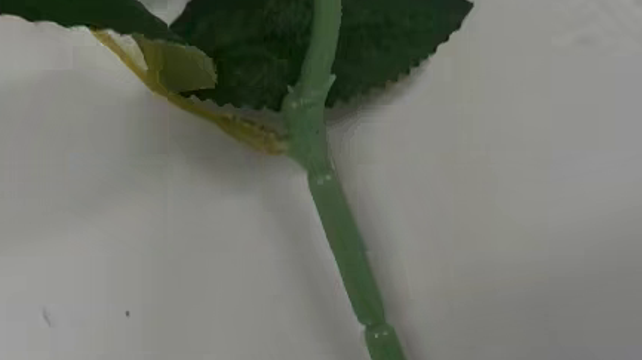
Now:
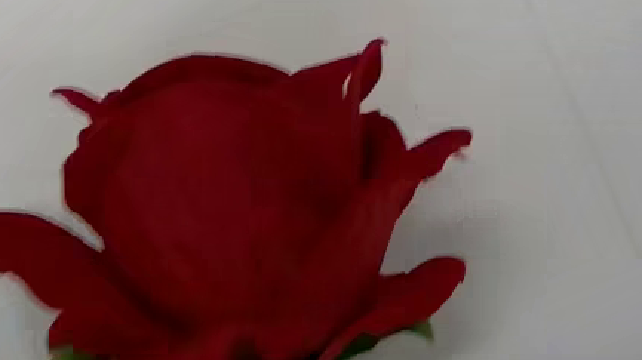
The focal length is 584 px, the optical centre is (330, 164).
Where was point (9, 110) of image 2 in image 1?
out of view
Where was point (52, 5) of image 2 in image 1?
out of view
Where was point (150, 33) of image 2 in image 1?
out of view
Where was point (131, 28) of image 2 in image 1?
out of view
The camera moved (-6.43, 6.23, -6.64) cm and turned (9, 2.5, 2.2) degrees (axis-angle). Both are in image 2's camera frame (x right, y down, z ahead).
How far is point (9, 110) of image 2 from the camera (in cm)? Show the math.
Same point in image 1: out of view, so can't triangulate
Estimated depth ≈ 15.5 cm
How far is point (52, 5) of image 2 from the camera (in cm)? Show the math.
Same point in image 1: out of view, so can't triangulate
Estimated depth ≈ 16.2 cm
